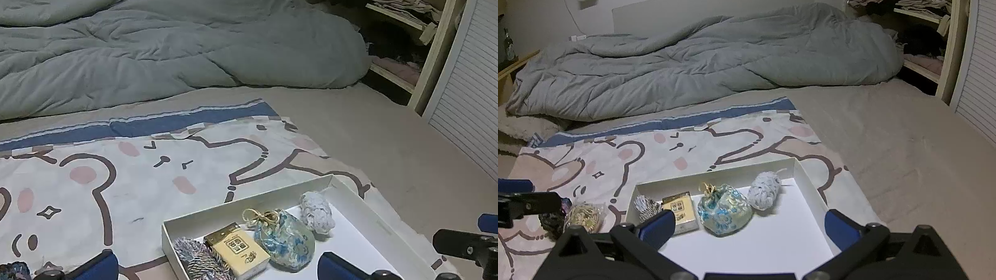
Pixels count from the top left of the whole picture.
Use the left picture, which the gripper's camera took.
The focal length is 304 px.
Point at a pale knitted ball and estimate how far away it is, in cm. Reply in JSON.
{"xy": [316, 213], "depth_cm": 43.1}
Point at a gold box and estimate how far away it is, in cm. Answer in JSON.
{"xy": [243, 251], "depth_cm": 37.5}
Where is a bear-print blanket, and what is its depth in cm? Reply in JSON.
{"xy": [57, 180], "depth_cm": 43.7}
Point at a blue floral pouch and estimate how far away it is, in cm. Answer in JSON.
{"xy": [286, 241], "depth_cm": 39.4}
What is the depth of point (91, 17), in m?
0.81
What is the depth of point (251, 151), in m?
0.60
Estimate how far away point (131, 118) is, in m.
0.64
